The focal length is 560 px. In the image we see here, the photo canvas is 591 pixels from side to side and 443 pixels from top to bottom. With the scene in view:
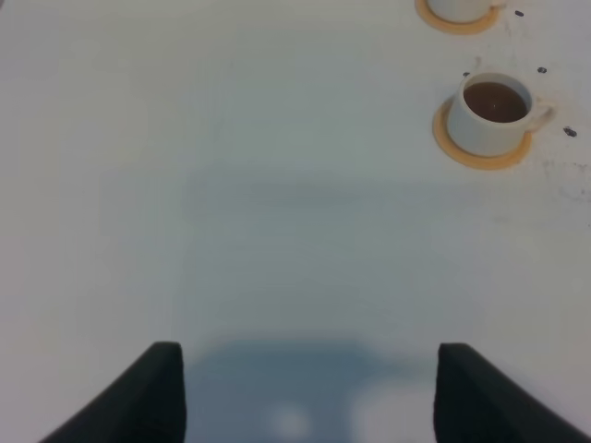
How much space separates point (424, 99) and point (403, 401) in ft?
0.771

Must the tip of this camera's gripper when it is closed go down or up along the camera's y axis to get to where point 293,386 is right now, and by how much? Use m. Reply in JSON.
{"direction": "down", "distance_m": 0.060}

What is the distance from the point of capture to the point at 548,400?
31.2 centimetres

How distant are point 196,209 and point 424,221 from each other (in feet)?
0.502

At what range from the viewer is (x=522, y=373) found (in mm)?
320

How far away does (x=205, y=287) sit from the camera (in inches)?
13.59

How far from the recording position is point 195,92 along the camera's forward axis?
17.12 inches

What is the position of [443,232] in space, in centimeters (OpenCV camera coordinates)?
(9.4, 0.5, 37.1)

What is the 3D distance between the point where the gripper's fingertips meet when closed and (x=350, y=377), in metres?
0.203

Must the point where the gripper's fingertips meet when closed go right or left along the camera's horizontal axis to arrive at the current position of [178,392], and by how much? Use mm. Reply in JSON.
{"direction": "left", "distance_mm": 28}

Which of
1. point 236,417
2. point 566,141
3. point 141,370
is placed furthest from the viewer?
point 566,141

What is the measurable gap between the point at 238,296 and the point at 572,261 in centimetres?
21.3

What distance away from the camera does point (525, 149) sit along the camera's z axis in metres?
0.407

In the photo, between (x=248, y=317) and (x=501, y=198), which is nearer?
(x=248, y=317)

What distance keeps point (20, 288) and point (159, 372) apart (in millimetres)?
279

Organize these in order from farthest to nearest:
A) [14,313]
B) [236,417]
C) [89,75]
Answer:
1. [89,75]
2. [14,313]
3. [236,417]

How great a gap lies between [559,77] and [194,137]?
0.958 feet

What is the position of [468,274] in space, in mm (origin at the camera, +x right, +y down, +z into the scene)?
(106, 32, 354)

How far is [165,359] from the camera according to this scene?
4.27 inches

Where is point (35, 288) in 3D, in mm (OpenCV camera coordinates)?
(-160, 39, 342)

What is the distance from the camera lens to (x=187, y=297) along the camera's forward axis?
13.43 inches

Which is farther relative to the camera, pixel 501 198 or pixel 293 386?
pixel 501 198

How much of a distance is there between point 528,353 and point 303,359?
0.428ft

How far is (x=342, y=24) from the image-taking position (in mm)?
482

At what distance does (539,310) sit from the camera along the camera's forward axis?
34.2cm

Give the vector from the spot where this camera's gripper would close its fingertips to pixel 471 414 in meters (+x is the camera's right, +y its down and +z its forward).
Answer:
(0.027, 0.004, -0.022)

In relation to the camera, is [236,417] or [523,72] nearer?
[236,417]
